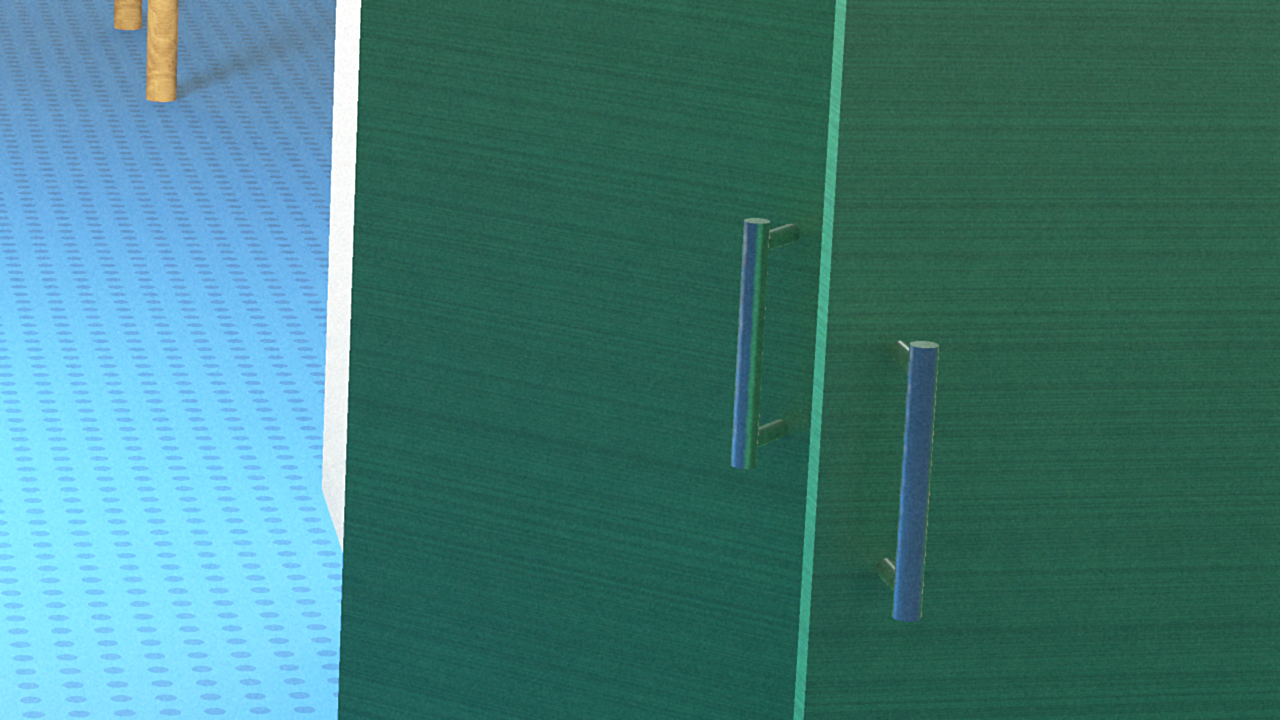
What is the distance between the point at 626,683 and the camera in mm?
1895

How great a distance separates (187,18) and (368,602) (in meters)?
2.490

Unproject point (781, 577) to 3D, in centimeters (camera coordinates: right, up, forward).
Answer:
(6.1, -9.3, 184.3)

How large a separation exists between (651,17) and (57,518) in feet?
2.977

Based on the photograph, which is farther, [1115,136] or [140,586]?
[140,586]

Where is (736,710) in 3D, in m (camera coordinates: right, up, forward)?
(0.042, -0.152, 1.867)

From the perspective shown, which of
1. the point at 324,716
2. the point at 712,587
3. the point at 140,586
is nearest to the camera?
the point at 712,587

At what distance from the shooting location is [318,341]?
3.088 metres

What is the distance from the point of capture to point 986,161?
1.604 meters

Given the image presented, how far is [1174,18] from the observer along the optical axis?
1606 mm

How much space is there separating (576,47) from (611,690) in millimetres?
285

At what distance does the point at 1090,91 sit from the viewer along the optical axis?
1606 mm

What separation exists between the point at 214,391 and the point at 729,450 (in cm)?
114.0

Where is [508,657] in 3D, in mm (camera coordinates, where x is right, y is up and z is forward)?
(-59, -133, 1926)

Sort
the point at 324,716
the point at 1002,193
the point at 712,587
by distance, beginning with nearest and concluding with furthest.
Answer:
the point at 1002,193 < the point at 712,587 < the point at 324,716

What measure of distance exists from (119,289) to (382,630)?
1.295 metres

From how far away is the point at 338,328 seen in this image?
2.616m

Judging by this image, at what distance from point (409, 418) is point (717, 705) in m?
0.194

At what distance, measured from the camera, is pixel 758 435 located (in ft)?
5.928

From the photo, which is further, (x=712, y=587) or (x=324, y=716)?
(x=324, y=716)

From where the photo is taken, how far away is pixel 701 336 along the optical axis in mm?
1842

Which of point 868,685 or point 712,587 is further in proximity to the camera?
point 712,587

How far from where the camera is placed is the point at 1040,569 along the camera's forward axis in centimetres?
165.0
